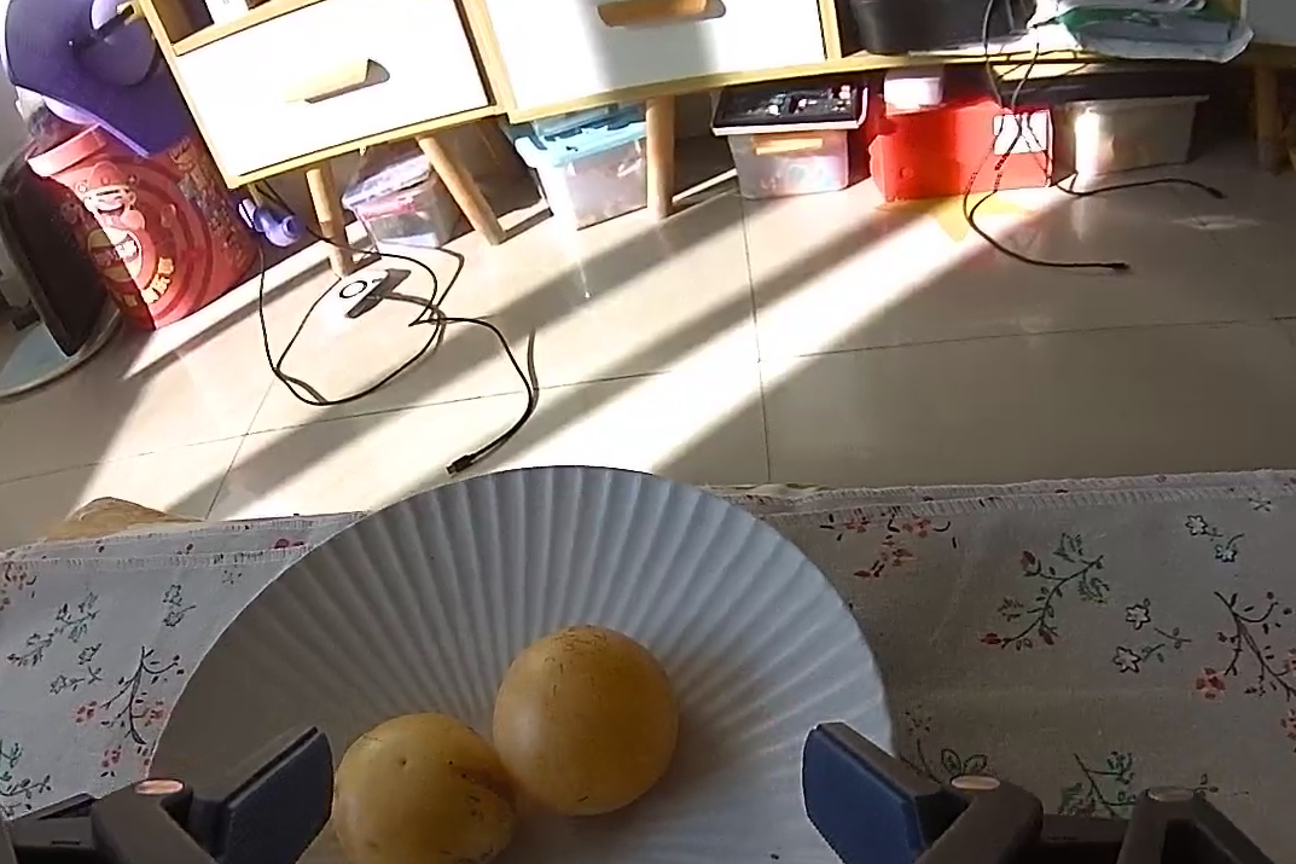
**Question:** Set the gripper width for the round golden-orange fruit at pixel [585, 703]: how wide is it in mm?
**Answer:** about 48 mm

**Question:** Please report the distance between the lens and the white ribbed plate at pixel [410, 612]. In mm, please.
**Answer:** about 284 mm

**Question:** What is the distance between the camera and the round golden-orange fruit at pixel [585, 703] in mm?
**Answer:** about 222 mm

